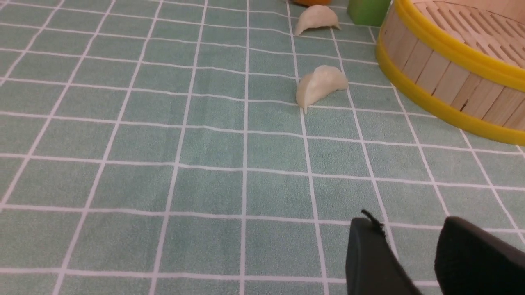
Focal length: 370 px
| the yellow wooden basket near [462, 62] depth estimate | 11.7 in |
